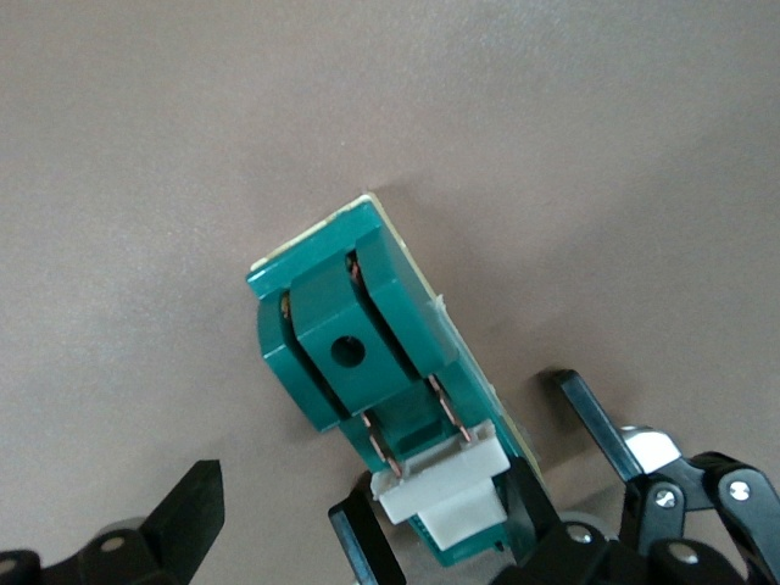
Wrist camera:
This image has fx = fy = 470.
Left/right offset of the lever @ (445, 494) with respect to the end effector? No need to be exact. 1 inch to the right
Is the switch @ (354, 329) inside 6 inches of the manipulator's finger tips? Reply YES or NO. YES
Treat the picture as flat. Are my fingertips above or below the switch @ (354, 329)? below
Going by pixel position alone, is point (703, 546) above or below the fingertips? below
